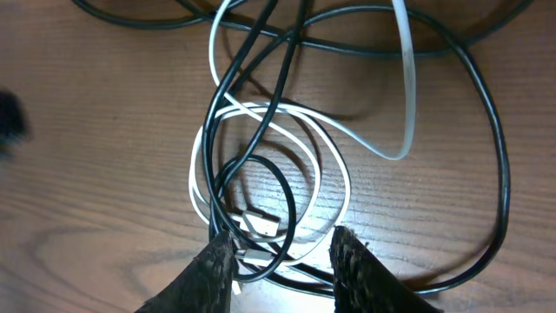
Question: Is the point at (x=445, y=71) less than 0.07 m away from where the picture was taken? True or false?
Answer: false

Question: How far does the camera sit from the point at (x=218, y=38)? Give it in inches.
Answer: 7.2

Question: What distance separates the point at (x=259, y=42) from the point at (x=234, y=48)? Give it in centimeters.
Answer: 1.7

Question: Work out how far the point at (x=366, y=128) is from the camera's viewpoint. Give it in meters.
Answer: 0.169

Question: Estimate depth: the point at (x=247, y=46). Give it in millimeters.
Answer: 166

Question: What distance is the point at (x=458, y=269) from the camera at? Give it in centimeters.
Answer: 16.8

